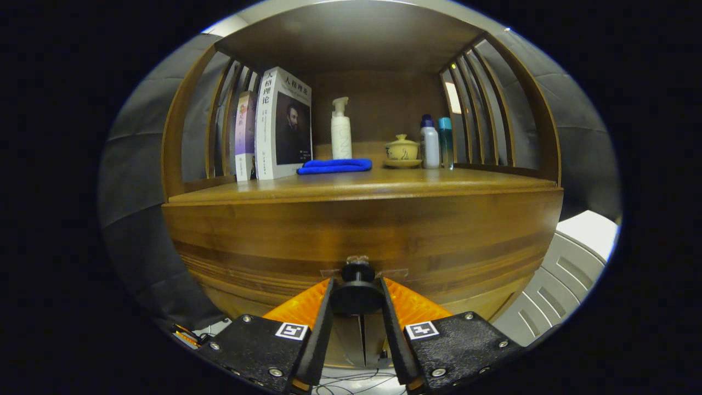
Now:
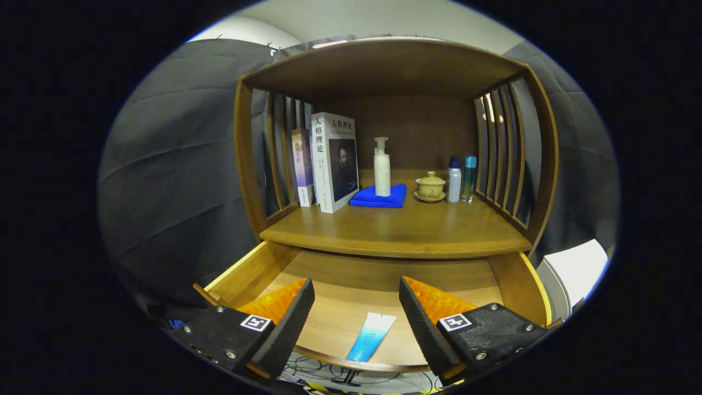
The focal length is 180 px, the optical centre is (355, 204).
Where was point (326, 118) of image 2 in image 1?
[279, 71]
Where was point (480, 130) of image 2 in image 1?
[449, 99]
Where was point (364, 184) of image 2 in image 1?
[320, 159]
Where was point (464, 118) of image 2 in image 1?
[431, 92]
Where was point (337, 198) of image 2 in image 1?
[280, 162]
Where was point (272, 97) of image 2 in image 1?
[229, 63]
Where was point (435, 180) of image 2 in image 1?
[407, 141]
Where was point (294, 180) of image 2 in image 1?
[232, 149]
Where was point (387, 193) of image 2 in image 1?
[348, 157]
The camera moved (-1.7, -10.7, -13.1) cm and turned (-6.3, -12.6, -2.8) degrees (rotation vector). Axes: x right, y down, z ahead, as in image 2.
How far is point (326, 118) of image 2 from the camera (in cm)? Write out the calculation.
Match in image 1: (279, 71)
Lens distortion: too large to triangulate
Depth by eye ≈ 35.2 cm
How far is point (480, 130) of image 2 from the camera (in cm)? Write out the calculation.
Match in image 1: (449, 99)
Lens distortion: too large to triangulate
Depth by eye ≈ 39.7 cm
